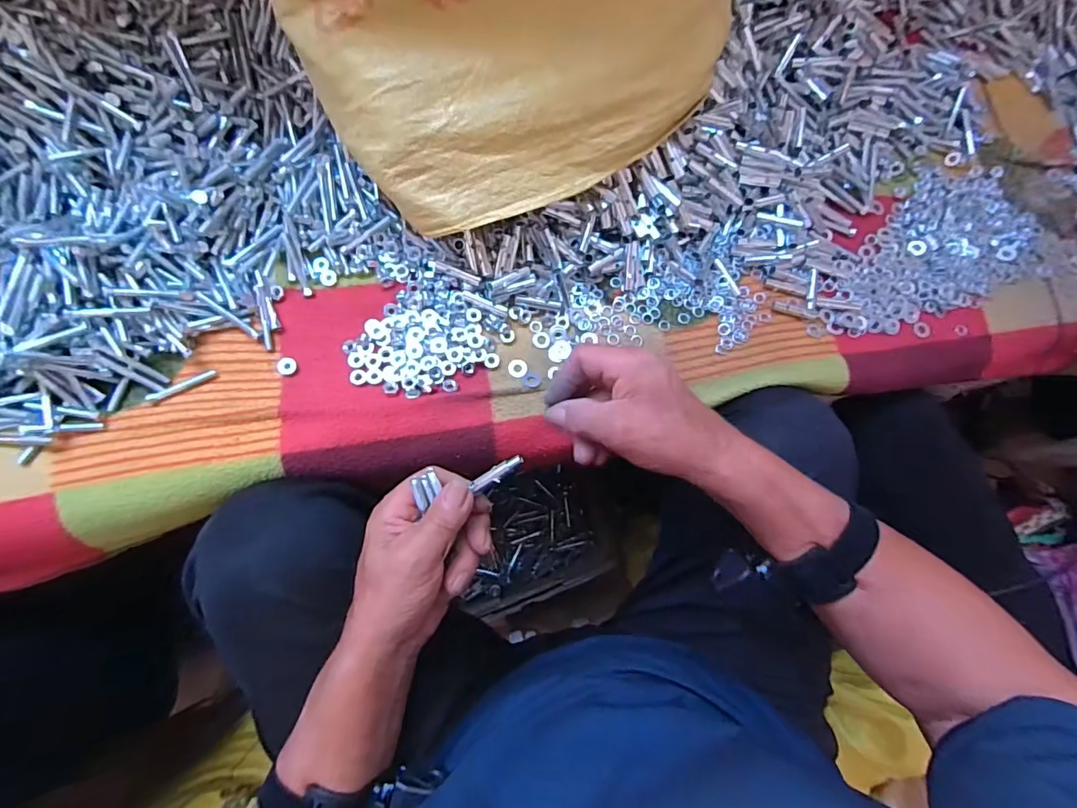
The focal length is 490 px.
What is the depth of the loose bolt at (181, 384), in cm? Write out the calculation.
Edges: (146, 401), (218, 372)
Real size: about 6.7 cm
Size in the image = sqrt((218 - 146)^2 + (401 - 372)^2) = 78 px
Distance = focal length * real size / size in the image = 490 * 6.7 / 78 = 42.1 cm
